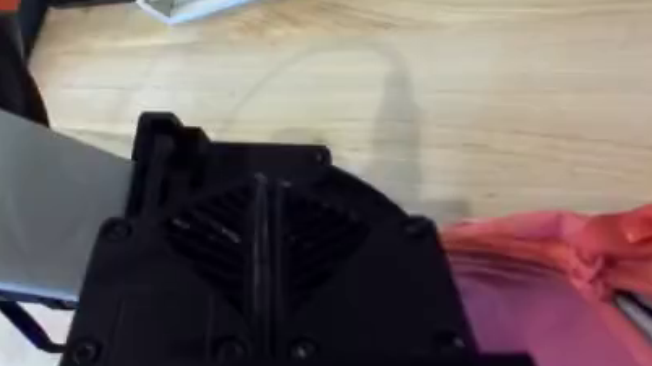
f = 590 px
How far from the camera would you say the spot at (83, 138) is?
559 millimetres

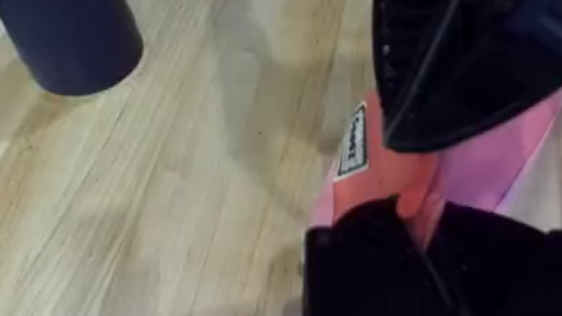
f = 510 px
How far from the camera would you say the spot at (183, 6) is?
371 millimetres

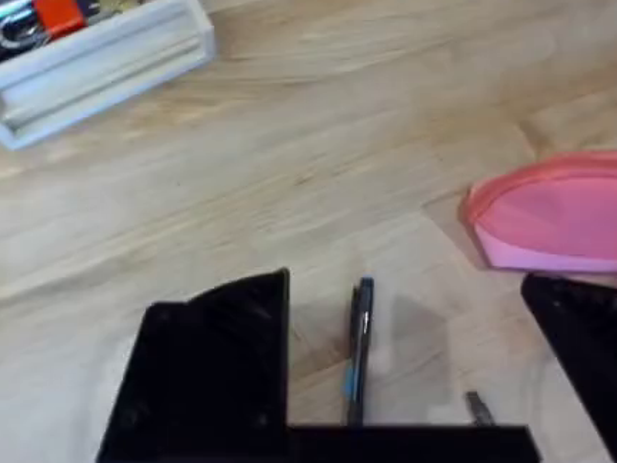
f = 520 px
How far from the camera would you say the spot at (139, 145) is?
426 millimetres

